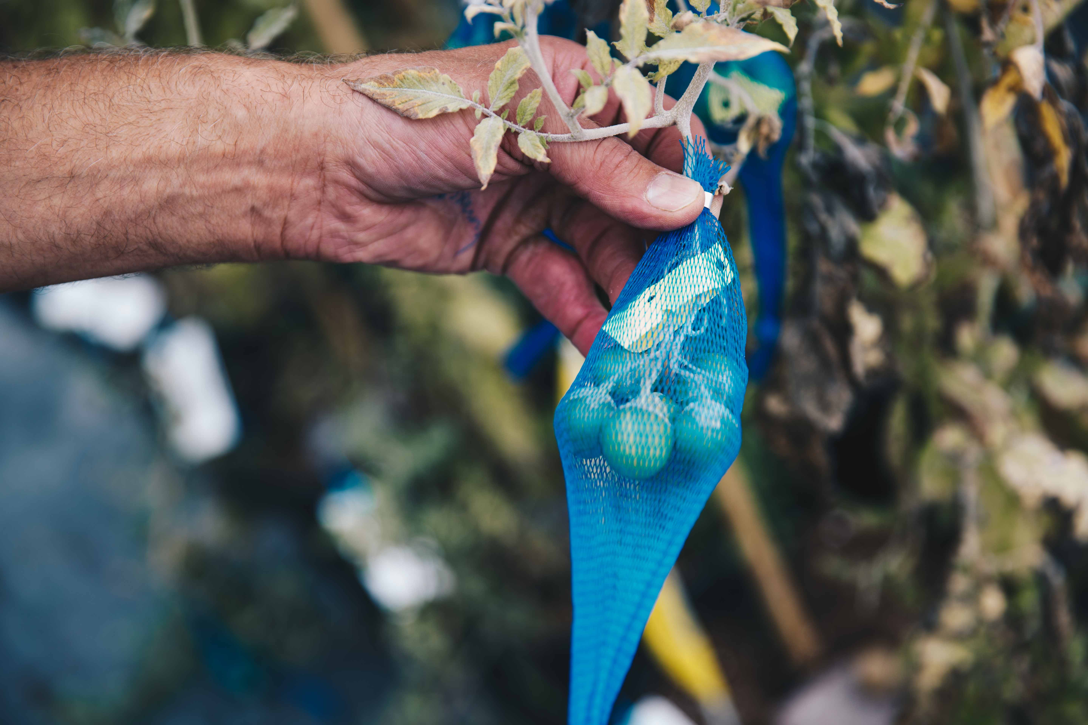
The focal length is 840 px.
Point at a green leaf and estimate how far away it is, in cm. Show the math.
Position in the image: (709, 45)
Edges: (646, 50), (784, 46)
Size in the image = √((784 - 646)² + (50 - 46)²) = 138 px
Physical size ≈ 5.1 cm
Depth = focal length × physical size / size in the image = 840 × 5.1 / 138 = 31.0 cm
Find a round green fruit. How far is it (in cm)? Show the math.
Position in the image: (637, 441)
Edges: (602, 429), (671, 454)
Size in the image = √((671 - 602)² + (454 - 429)²) = 73 px
Physical size ≈ 3.0 cm
Depth = focal length × physical size / size in the image = 840 × 3.0 / 73 = 34.5 cm
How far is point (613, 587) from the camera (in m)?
0.345
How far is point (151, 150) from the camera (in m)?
0.472
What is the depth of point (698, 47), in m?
0.313
